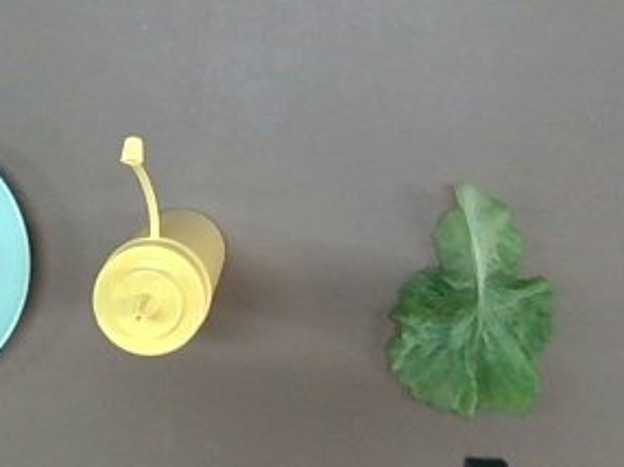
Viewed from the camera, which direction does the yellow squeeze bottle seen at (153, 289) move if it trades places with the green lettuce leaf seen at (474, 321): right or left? right
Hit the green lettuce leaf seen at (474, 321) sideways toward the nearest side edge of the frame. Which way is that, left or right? right
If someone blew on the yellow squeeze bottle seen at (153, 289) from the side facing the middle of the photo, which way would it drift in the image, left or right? left
